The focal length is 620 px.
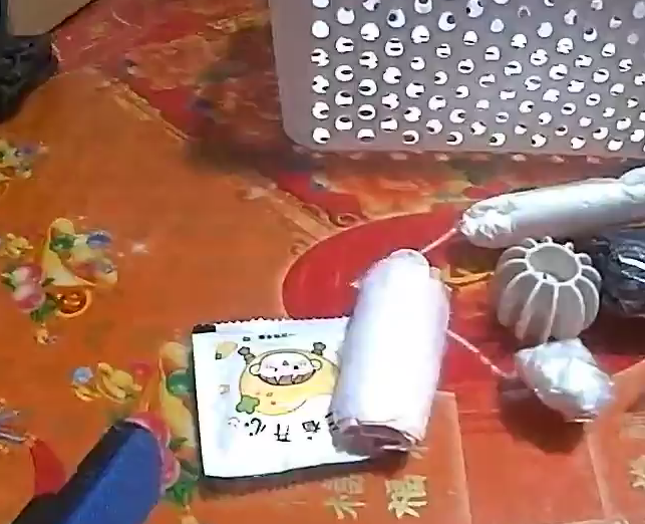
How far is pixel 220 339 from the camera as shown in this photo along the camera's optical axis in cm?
22.7

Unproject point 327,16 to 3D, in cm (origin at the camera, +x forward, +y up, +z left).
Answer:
(26.3, 11.0, 0.0)

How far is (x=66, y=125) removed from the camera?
37.4 centimetres

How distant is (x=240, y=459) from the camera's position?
0.19 meters

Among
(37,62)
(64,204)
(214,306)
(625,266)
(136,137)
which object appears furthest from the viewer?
(37,62)

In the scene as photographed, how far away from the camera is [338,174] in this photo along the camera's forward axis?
12.82 inches

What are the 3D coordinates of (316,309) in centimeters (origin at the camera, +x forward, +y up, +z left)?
(25.5, -2.0, 0.3)

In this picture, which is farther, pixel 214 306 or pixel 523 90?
pixel 523 90

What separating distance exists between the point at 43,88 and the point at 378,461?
371 millimetres

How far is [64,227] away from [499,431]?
229 mm

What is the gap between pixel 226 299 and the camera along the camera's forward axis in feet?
0.85

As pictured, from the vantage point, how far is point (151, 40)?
471mm

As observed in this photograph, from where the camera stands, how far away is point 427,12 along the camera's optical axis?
25.6 cm

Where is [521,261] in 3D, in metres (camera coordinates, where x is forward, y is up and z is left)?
(0.223, 0.000, -0.074)

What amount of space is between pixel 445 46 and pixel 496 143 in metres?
0.07

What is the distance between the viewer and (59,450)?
207mm

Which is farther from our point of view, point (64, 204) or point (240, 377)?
point (64, 204)

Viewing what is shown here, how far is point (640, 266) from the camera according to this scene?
21.4cm

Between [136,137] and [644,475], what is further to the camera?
[136,137]

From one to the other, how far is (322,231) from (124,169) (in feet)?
0.41

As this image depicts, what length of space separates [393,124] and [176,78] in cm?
18.7

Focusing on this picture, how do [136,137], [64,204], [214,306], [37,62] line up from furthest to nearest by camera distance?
[37,62], [136,137], [64,204], [214,306]

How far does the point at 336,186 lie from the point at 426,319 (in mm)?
124
